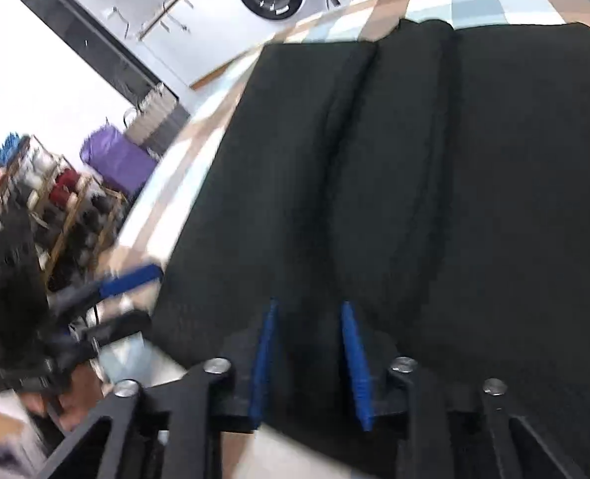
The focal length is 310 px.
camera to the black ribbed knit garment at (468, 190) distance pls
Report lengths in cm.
The black ribbed knit garment at (468, 190) sits about 13.6 centimetres away.
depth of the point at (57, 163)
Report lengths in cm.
It's 139.0 centimetres away.
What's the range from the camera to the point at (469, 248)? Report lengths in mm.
Estimated at 120 millimetres.
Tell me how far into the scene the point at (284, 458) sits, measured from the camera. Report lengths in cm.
13.5 centimetres.
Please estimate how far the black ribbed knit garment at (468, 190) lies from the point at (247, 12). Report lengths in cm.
Looks like 248.6 centimetres.
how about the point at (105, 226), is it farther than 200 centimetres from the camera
nope
